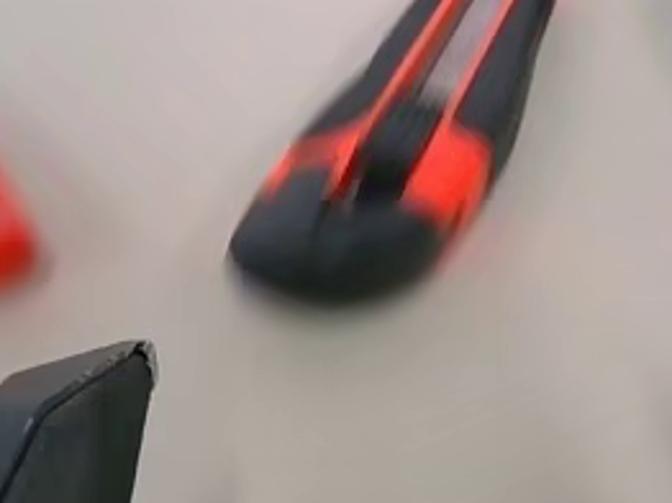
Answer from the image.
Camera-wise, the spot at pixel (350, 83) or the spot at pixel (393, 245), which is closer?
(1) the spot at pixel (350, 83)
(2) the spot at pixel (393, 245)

2

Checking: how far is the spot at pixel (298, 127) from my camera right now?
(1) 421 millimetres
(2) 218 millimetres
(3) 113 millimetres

2

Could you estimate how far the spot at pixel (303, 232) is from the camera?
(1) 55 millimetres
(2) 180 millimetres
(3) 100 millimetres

2

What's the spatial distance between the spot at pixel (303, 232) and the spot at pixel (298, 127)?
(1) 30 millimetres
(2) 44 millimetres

2

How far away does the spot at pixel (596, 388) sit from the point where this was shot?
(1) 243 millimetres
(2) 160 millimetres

2

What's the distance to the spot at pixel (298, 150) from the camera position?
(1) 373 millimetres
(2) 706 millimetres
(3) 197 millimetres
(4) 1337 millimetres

3

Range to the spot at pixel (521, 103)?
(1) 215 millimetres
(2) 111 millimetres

1

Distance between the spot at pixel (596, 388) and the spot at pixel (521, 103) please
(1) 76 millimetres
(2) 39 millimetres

1

